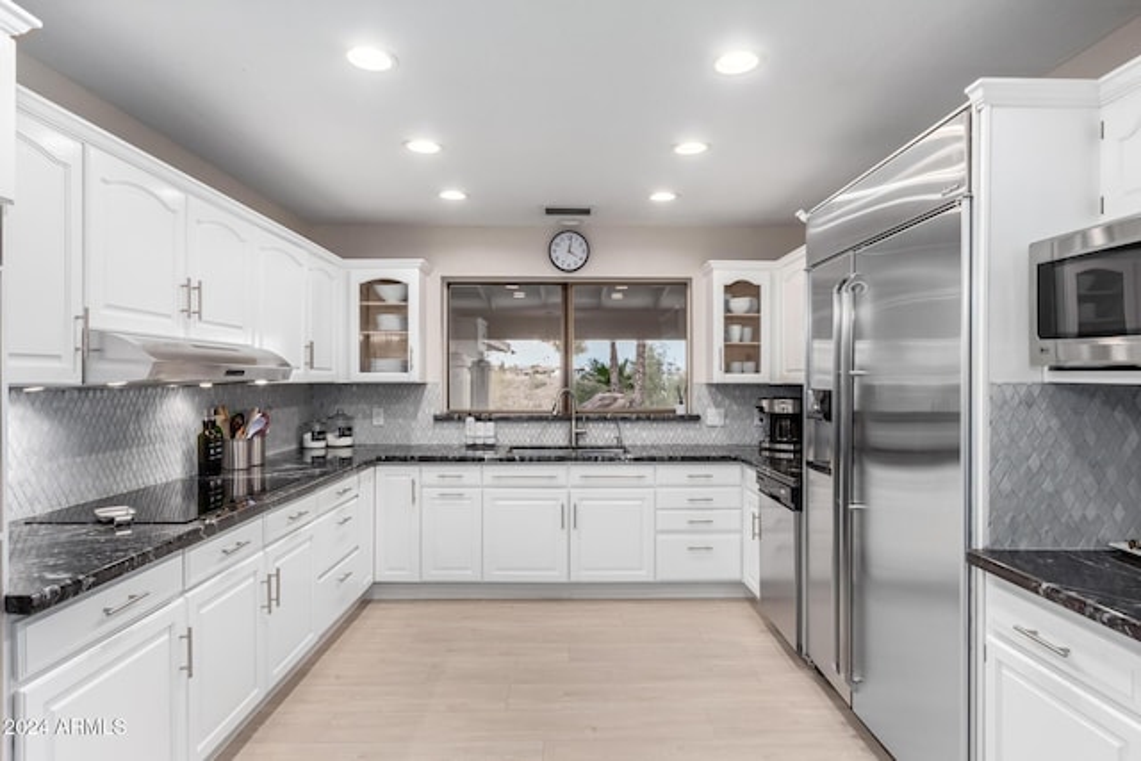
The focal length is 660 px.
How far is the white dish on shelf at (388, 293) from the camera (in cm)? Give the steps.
Edge pixels: (374, 289), (406, 289)
True span ≈ 21.9 cm
Span in the image = 406 - 374 = 32 px
Depth = focal length · true span / span in the image = 660 · 21.9 / 32 = 451.7 cm
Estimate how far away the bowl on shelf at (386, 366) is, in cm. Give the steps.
Edge pixels: (370, 365), (408, 365)
True span ≈ 25.5 cm
Span in the image = 408 - 370 = 38 px
Depth = focal length · true span / span in the image = 660 · 25.5 / 38 = 442.9 cm
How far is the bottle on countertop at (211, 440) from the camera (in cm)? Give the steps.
Edge pixels: (211, 411), (211, 476)
True span ≈ 32.3 cm
Span in the image = 476 - 411 = 65 px
Depth = focal length · true span / span in the image = 660 · 32.3 / 65 = 328.0 cm
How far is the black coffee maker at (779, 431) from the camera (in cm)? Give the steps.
Edge pixels: (779, 396), (779, 458)
True span ≈ 40.4 cm
Span in the image = 458 - 396 = 62 px
Depth = focal length · true span / span in the image = 660 · 40.4 / 62 = 430.1 cm
